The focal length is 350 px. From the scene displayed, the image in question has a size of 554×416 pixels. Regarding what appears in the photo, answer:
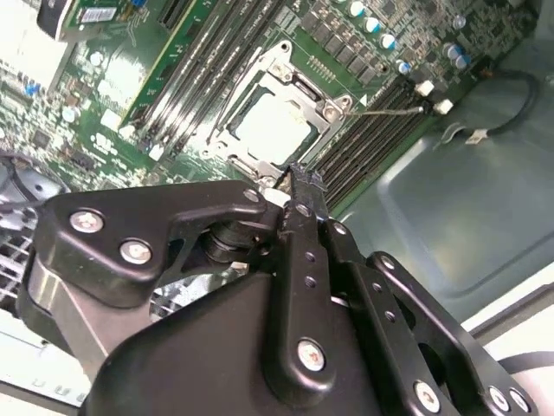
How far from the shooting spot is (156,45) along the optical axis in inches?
8.70

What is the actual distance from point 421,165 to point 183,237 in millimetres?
206

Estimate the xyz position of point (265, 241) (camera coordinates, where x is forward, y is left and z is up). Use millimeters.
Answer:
(114, 3, -12)

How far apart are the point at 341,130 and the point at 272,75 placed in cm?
6.5

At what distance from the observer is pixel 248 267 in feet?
0.368

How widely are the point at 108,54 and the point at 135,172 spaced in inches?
3.36

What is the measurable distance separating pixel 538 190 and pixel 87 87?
10.78 inches

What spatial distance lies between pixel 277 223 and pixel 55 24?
0.456ft

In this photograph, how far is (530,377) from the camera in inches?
10.55

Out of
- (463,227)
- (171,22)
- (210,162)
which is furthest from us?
(210,162)

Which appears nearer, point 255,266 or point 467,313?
point 255,266

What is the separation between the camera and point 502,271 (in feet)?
0.499

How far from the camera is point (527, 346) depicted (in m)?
0.283

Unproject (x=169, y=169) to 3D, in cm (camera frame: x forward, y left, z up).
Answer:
(26.7, 8.2, 2.9)

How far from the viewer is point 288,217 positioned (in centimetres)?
11.5

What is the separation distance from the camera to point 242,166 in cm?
26.0

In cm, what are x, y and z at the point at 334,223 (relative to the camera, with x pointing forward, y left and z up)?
(12.9, -2.2, -0.6)

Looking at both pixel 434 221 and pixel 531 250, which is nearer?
pixel 531 250

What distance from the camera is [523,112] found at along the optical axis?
189 millimetres

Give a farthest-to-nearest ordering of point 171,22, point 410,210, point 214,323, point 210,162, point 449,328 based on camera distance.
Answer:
1. point 210,162
2. point 410,210
3. point 171,22
4. point 449,328
5. point 214,323

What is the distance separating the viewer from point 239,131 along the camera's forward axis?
0.244m

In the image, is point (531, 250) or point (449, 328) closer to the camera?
point (449, 328)

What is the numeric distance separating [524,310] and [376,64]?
6.60 inches
